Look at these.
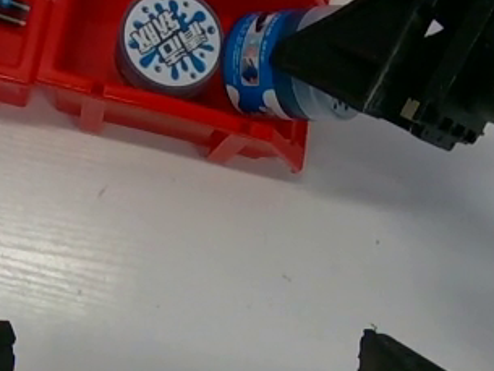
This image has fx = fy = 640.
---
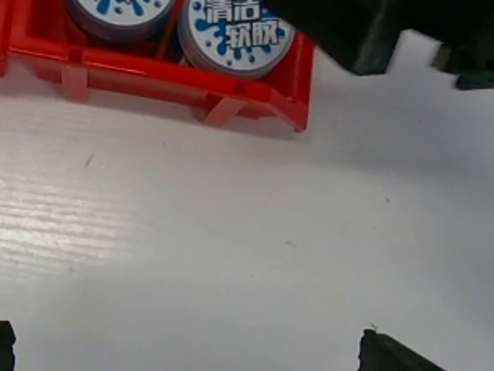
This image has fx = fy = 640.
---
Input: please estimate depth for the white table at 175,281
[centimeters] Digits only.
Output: 41.0
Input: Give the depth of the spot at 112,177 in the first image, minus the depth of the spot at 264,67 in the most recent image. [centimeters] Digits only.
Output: 7.0
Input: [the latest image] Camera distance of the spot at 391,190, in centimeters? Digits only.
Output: 45.6
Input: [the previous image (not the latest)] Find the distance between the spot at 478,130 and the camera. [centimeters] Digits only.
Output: 34.7
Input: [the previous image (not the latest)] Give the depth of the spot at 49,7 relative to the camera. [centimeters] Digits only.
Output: 36.5
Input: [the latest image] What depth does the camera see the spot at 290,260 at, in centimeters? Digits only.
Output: 43.1
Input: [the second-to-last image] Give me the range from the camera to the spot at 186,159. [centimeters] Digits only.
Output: 45.2
